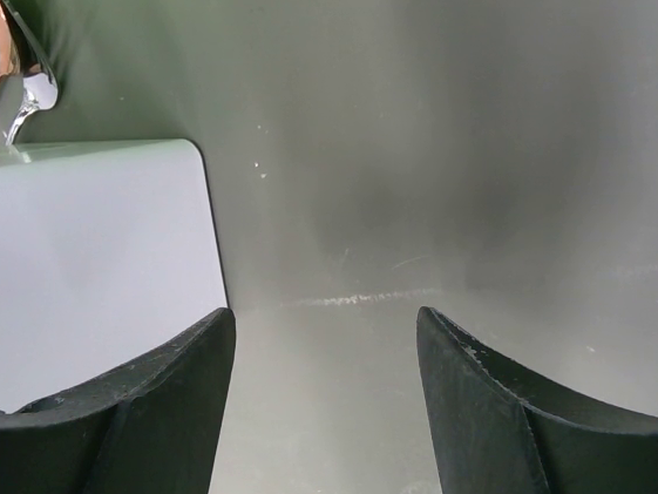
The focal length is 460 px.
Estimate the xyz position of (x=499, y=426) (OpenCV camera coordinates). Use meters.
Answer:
(0.029, 0.030, 0.077)

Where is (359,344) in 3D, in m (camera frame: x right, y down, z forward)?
(0.013, 0.040, 0.190)

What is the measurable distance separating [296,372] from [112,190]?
0.367ft

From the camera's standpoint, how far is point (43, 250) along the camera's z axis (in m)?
0.142

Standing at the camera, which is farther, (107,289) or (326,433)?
(326,433)

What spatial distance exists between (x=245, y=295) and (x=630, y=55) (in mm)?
167

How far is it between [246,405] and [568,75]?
20.5 centimetres

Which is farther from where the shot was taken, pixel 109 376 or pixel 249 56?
pixel 249 56

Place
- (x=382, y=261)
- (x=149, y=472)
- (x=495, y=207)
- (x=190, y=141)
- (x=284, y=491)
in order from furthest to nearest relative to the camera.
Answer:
(x=284, y=491) → (x=190, y=141) → (x=382, y=261) → (x=495, y=207) → (x=149, y=472)

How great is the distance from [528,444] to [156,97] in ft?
0.637

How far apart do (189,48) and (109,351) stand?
0.120 m

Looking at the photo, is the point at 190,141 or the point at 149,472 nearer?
the point at 149,472

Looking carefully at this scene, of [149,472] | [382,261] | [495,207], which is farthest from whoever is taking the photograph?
[382,261]

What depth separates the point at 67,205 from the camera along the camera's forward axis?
148 millimetres

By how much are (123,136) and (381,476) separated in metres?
0.200

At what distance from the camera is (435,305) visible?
6.55 inches

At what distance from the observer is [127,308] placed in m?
0.170

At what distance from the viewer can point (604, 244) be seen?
0.435 ft

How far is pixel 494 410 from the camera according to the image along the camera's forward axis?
0.078 m

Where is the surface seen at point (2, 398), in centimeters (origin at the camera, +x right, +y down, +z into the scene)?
(-9.7, 4.5, 13.6)

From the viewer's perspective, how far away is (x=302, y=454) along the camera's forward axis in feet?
0.759

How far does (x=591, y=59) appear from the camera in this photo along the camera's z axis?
0.120m

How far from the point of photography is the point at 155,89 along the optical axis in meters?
0.199
